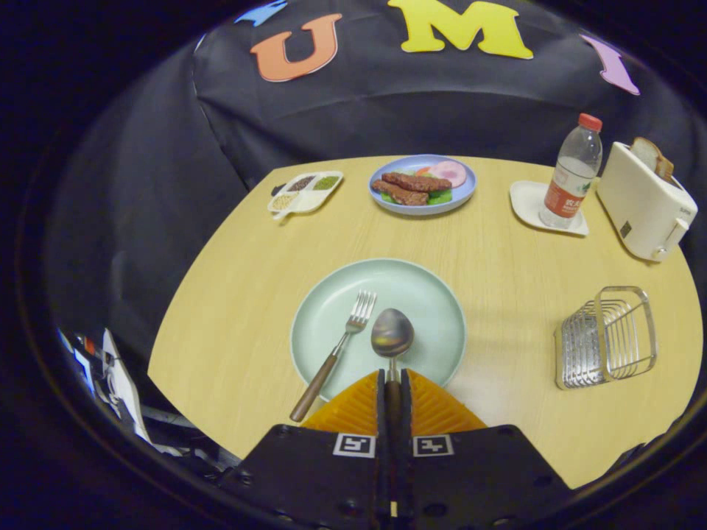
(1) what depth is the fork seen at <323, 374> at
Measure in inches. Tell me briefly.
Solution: Along the camera's viewing axis, the fork seen at <323, 374> is 8.6 in out.
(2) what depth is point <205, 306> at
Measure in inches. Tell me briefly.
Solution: Along the camera's viewing axis, point <205, 306> is 15.5 in out.
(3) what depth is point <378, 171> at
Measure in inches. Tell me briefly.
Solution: Along the camera's viewing axis, point <378, 171> is 17.9 in out.
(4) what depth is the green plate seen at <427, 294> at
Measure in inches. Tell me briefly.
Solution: Along the camera's viewing axis, the green plate seen at <427, 294> is 10.7 in out.
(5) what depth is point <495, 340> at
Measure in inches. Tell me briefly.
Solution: Along the camera's viewing axis, point <495, 340> is 8.6 in out.
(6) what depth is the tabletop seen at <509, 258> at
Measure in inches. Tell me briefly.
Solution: Along the camera's viewing axis, the tabletop seen at <509, 258> is 10.8 in out.
